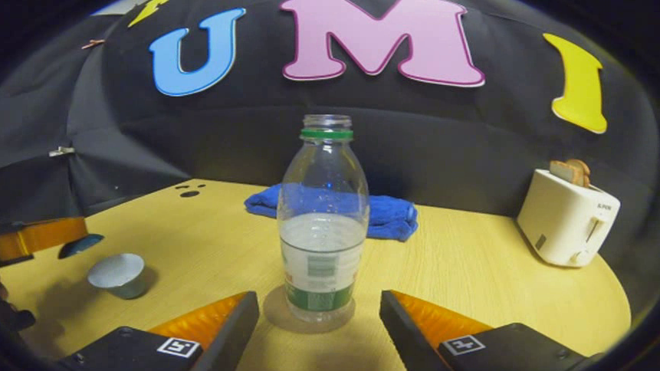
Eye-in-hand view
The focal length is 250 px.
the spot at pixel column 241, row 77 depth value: 496 mm
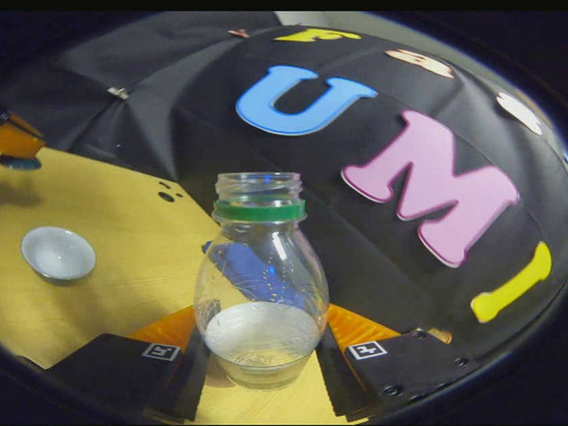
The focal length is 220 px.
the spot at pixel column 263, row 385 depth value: 91 mm
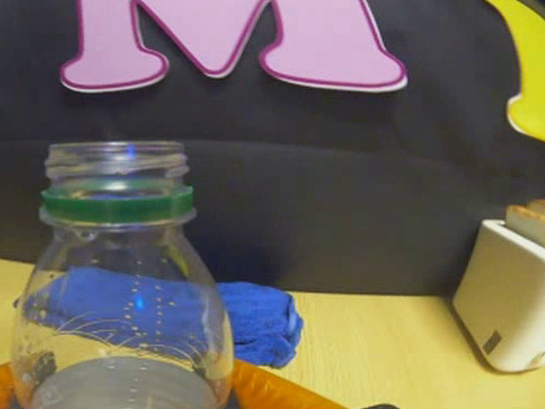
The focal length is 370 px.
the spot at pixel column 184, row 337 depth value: 82 mm
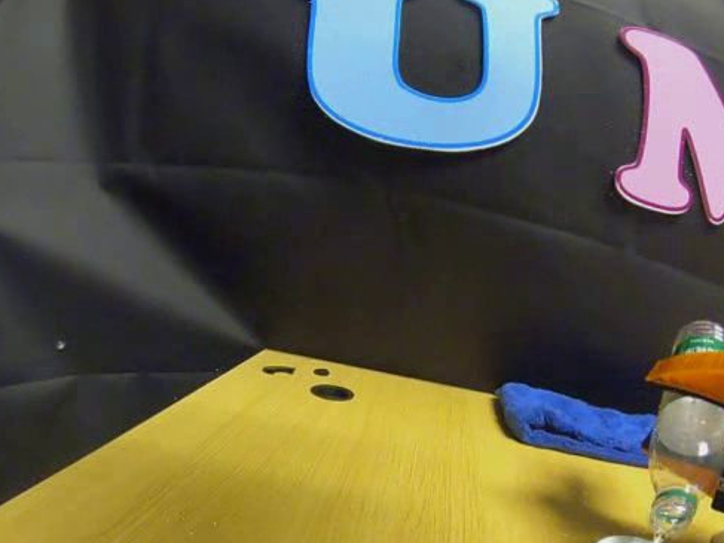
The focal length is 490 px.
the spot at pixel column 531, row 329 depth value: 625 mm
